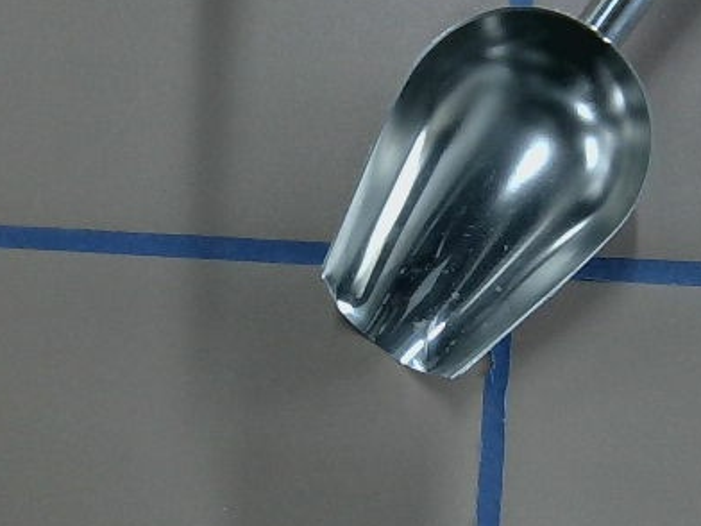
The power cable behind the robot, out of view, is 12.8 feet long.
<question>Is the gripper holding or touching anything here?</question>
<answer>No gripper contact is visible</answer>
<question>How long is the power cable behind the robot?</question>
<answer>12.8 feet</answer>
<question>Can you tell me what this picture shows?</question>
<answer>A shiny metal scoop lies on a grey-brown surface marked with crossing strips of blue tape.</answer>
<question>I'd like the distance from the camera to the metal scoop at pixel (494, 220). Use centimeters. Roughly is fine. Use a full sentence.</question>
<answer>The metal scoop at pixel (494, 220) appears at a camera distance of 32cm.</answer>
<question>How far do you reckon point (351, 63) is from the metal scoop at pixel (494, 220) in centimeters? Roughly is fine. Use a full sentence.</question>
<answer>A string stretched from point (351, 63) to the metal scoop at pixel (494, 220) would measure 10cm.</answer>
